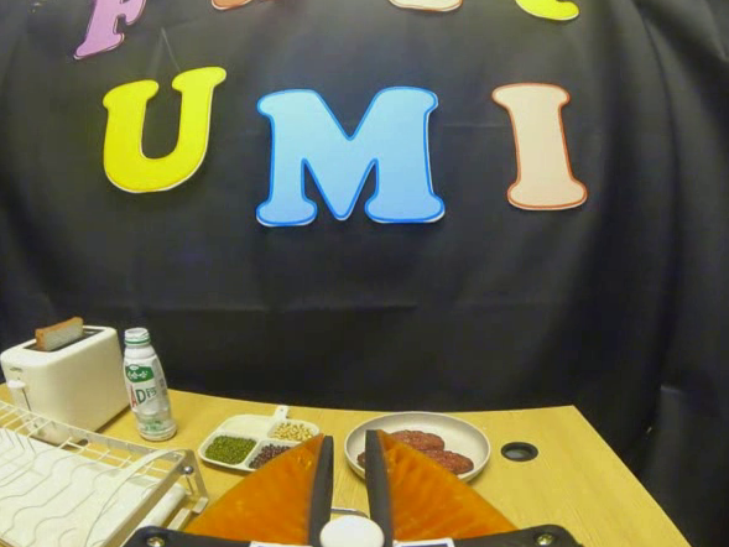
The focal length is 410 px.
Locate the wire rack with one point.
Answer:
(47, 484)

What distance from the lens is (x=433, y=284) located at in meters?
0.752

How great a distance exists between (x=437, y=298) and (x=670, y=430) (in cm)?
61.7

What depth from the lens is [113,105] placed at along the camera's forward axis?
0.728m

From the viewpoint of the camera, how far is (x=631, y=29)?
625 mm

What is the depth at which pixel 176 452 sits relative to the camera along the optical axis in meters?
0.368

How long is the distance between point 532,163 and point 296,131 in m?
0.464

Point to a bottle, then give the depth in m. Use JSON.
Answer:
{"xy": [149, 385], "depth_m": 0.498}

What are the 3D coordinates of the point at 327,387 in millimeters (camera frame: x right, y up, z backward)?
(-73, -261, -775)

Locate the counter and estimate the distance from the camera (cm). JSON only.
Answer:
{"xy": [604, 520], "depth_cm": 31.4}

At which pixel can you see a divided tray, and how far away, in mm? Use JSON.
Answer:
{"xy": [258, 441], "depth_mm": 530}

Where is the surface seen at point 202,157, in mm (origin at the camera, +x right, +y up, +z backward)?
(-324, 267, -738)

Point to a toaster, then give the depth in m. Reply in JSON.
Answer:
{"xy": [63, 379], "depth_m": 0.434}

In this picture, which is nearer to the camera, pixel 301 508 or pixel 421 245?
pixel 301 508

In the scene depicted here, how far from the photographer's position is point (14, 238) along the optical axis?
74.9 centimetres

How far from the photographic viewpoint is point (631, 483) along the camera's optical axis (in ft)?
1.221

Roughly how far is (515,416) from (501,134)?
0.607 metres

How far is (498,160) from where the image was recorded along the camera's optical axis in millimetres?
728

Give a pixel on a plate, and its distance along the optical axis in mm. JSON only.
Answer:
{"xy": [473, 431], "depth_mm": 544}

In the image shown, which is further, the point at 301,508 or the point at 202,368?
the point at 202,368

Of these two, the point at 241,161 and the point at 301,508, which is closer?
the point at 301,508

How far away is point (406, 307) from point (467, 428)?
29.0 cm

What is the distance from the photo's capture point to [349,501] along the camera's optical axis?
414 millimetres
